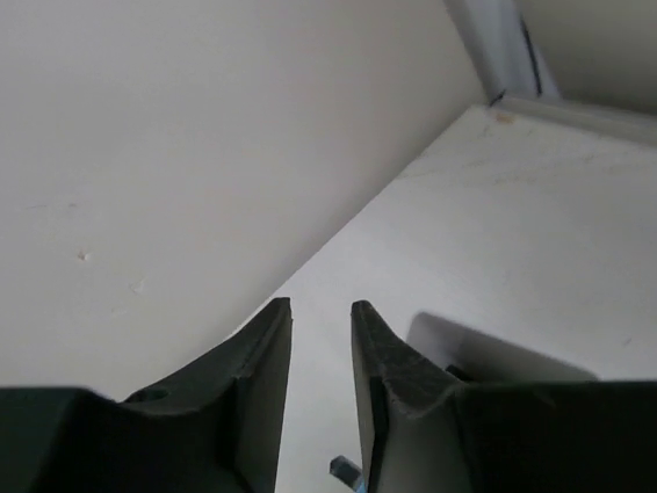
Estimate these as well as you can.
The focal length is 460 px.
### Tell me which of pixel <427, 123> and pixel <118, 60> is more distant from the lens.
Pixel <427, 123>.

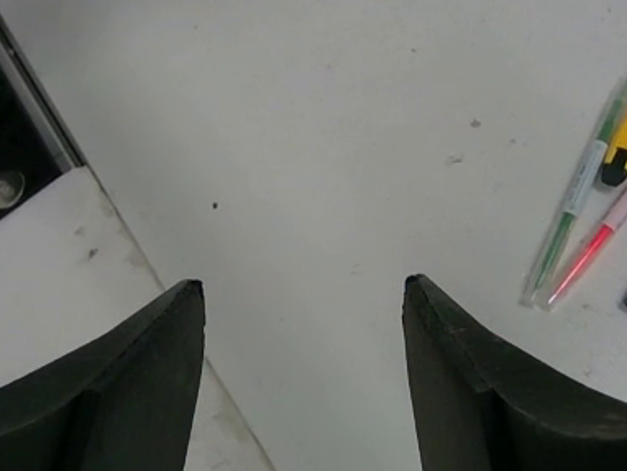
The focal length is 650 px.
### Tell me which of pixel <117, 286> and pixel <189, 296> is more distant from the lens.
Pixel <117, 286>.

